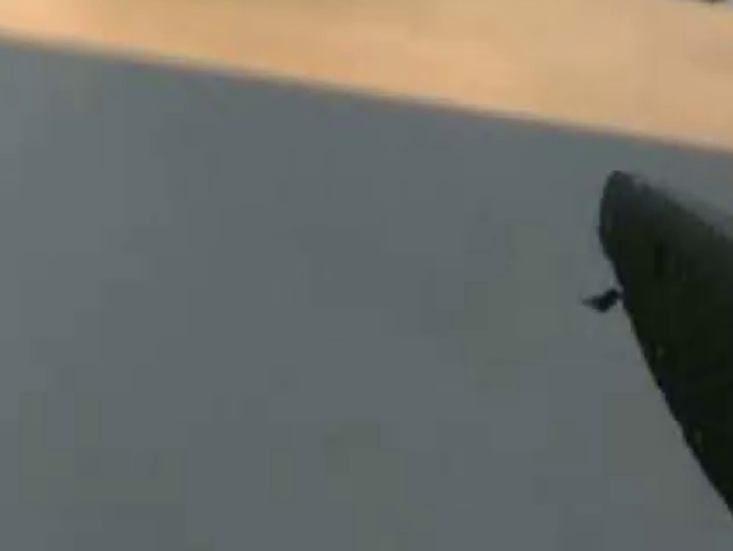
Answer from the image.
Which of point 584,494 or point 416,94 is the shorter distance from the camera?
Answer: Point 584,494.
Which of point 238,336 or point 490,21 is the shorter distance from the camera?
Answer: Point 238,336.
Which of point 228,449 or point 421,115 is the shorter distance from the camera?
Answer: Point 228,449.
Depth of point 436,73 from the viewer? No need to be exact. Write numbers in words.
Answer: Fifty-seven centimetres.
